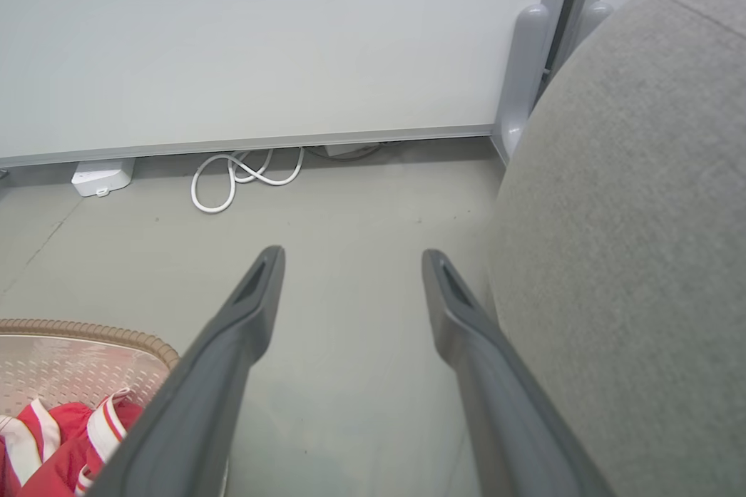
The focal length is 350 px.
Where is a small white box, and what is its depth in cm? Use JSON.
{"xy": [103, 177], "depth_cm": 62.4}
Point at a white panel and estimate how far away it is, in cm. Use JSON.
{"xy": [224, 58], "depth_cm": 47.4}
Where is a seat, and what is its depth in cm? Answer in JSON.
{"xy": [672, 272], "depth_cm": 11.3}
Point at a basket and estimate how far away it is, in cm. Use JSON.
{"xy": [44, 331], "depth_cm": 26.8}
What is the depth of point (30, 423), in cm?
32.4
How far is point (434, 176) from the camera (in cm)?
59.3
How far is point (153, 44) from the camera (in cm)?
46.1
